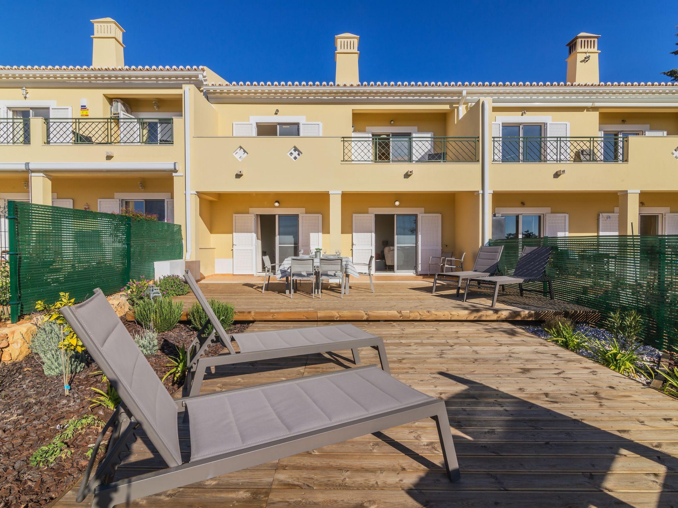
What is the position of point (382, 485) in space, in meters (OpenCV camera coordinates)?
(0.22, 1.16, 1.76)

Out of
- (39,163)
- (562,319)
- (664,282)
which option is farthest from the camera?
(39,163)

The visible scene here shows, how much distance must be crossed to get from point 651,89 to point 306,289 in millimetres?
12307

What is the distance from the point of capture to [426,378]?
3.14m

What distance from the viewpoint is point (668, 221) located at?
11383 millimetres

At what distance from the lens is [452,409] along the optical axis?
8.34ft

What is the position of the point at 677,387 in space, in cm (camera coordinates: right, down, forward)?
(294, 116, 306)

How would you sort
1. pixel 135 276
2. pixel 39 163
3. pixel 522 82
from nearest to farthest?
pixel 135 276 < pixel 39 163 < pixel 522 82

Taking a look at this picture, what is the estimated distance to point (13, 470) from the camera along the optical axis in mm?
1866

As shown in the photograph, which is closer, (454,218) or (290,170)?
(290,170)

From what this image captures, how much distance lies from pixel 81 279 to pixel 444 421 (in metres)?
5.49

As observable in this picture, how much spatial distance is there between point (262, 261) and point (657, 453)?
10.4m

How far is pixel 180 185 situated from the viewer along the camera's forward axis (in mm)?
9508

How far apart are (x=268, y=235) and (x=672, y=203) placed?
13.1m

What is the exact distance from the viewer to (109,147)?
9.51m

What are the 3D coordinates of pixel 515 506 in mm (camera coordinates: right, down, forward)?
(817, 1166, 1627)

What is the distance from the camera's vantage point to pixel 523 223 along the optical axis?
11.4 metres

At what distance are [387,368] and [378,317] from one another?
7.69 feet

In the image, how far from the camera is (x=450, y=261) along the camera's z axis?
11.1 m

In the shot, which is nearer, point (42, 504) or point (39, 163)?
point (42, 504)

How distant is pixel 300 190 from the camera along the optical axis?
9.76 metres

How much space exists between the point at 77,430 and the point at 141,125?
31.4 feet

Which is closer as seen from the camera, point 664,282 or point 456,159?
point 664,282
